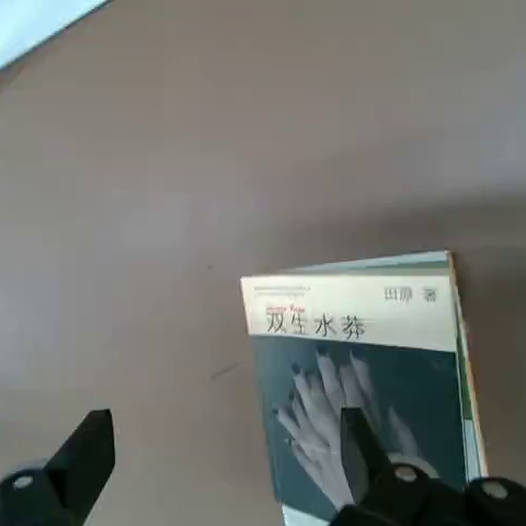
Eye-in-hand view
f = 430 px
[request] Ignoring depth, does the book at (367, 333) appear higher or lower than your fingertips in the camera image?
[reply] Higher
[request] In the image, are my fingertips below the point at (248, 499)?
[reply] No
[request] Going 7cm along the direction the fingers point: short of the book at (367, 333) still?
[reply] Yes
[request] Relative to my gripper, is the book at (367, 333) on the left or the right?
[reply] Right
